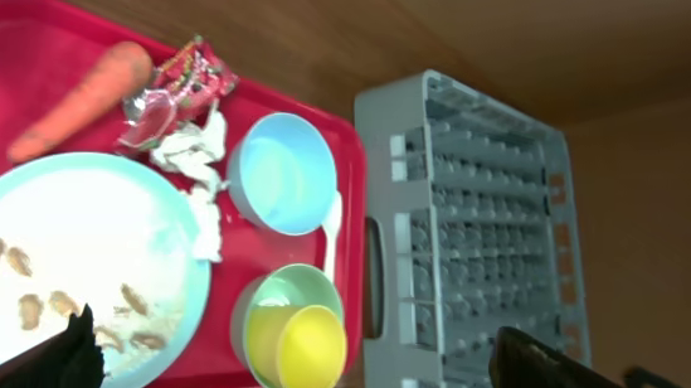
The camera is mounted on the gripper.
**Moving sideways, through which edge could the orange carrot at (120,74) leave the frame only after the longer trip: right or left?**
right

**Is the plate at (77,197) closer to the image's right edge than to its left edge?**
no

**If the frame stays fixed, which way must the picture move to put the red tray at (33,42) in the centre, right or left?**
right

